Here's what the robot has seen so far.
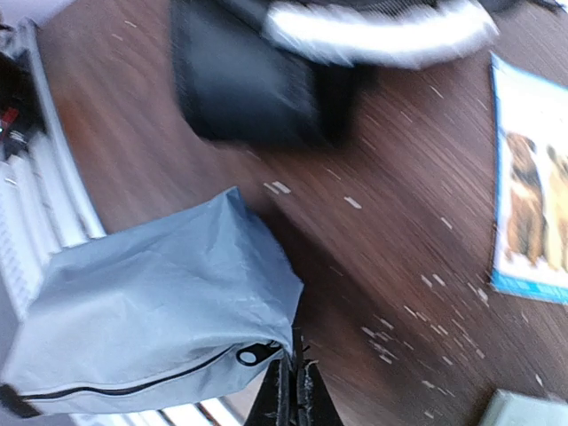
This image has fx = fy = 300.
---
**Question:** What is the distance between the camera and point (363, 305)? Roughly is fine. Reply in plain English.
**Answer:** Maybe 7 inches.

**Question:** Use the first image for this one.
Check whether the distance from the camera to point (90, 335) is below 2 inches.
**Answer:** No.

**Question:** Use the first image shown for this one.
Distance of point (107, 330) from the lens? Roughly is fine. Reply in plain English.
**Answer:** The depth is 4 inches.

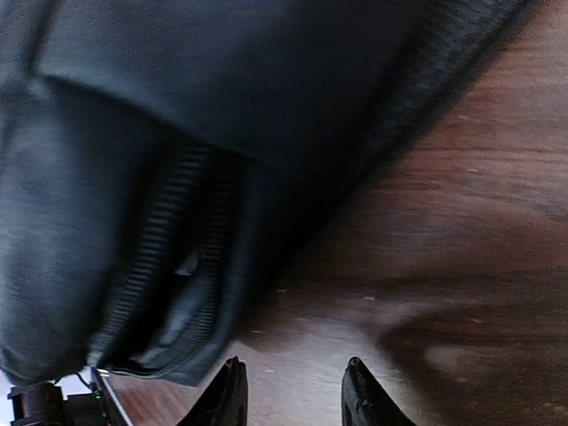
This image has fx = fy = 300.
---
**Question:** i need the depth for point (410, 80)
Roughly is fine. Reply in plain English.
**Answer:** It's 4 inches away.

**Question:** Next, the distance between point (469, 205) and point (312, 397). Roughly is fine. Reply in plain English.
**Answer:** Somewhere around 4 inches.

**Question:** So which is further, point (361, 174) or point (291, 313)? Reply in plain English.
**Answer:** Point (291, 313) is deeper.

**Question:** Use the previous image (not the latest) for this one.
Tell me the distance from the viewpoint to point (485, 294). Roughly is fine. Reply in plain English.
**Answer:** Maybe 7 inches.

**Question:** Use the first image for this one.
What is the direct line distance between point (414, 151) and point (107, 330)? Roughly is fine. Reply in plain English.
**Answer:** Straight line: 9 inches.

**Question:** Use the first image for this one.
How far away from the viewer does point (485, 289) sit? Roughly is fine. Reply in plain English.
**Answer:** The camera is 7 inches from point (485, 289).

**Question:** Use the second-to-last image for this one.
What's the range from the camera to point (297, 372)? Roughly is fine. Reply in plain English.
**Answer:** Roughly 3 inches from the viewpoint.

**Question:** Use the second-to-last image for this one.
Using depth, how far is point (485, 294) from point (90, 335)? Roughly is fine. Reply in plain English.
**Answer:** Close to 10 inches.

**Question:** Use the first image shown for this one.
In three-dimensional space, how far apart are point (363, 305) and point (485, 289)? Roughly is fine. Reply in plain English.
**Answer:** About 4 inches apart.

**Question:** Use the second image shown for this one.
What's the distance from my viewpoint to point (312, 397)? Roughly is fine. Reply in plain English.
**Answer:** That's 5 inches.

